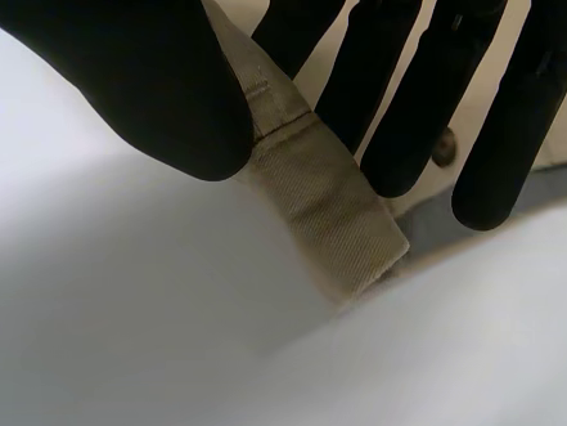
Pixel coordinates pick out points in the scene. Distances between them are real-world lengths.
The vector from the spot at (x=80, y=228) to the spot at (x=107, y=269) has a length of 1.6 centimetres.
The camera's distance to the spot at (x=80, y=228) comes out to 17.1 centimetres.
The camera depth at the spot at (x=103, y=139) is 17.8 centimetres.
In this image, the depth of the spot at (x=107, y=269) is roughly 17.1 centimetres.
